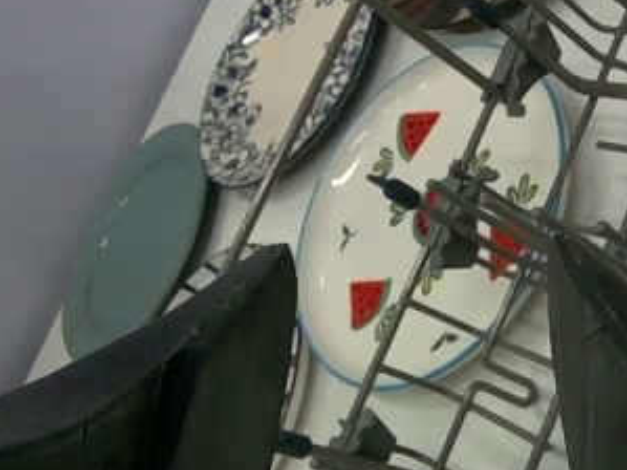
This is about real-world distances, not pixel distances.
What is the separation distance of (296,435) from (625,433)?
0.253m

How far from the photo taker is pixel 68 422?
3.00 inches

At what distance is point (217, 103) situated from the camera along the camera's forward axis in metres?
0.728

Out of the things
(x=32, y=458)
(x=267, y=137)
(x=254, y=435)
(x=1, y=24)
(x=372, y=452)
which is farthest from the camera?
(x=1, y=24)

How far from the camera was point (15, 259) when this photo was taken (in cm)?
87.7

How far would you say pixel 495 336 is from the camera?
1.153 ft

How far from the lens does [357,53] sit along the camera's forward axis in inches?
22.66

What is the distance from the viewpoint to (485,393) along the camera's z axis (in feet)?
1.321

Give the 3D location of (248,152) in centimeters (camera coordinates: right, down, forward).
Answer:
(-5.0, -6.6, 67.0)

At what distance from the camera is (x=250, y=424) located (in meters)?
0.116

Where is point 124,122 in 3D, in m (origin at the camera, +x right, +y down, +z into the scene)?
(-0.193, -0.118, 0.895)

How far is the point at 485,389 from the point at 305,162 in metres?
0.280

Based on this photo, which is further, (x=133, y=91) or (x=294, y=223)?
(x=133, y=91)

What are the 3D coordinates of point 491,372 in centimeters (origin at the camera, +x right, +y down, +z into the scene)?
(8.6, 6.6, 40.0)

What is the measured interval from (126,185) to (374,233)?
1.242 ft

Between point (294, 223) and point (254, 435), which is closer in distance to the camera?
point (254, 435)

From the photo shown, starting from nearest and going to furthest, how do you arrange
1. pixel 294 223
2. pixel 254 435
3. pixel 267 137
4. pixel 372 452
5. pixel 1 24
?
pixel 254 435
pixel 372 452
pixel 294 223
pixel 267 137
pixel 1 24

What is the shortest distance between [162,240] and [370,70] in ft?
0.811

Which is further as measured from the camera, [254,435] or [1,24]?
[1,24]

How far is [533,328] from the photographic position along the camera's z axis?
0.388 m

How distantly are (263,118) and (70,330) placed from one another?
268 mm

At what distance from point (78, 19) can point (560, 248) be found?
800 mm

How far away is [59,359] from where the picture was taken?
0.835 meters
